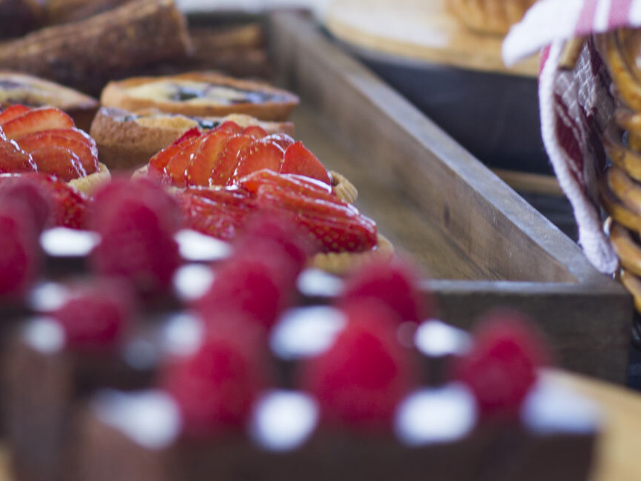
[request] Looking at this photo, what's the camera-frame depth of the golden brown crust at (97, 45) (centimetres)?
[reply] 83.2 centimeters
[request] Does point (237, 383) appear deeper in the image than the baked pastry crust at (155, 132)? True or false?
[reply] False
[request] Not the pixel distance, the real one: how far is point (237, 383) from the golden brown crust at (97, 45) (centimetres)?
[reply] 37.7 centimeters
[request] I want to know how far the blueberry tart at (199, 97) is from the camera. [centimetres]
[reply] 78.9 centimeters
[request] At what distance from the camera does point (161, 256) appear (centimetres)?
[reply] 53.2 centimeters
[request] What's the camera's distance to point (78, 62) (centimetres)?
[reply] 83.2 centimeters
